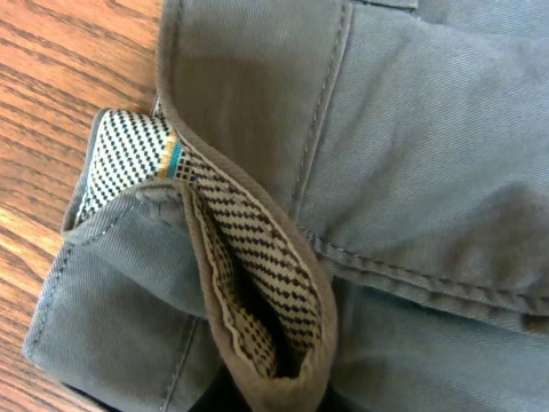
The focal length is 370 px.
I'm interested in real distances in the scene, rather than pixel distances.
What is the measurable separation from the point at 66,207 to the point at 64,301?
0.097ft

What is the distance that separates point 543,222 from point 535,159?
0.060 feet

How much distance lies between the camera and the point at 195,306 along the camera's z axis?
0.356ft

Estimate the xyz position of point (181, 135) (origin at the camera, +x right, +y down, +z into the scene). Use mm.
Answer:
(-25, -19, 100)

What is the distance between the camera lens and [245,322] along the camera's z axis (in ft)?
0.275

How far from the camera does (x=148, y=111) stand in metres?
0.107

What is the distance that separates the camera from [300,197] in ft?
0.352

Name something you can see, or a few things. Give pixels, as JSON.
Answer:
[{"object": "waistband", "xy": [252, 275]}]

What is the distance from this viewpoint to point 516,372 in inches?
4.38

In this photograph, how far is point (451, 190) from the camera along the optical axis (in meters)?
0.107

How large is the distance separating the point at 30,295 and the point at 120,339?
0.032 metres

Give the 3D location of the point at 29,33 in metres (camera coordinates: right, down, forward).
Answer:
(-0.070, -0.049, 0.105)

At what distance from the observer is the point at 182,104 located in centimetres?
10.5

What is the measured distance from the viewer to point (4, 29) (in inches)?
4.15

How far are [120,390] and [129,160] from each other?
0.233ft
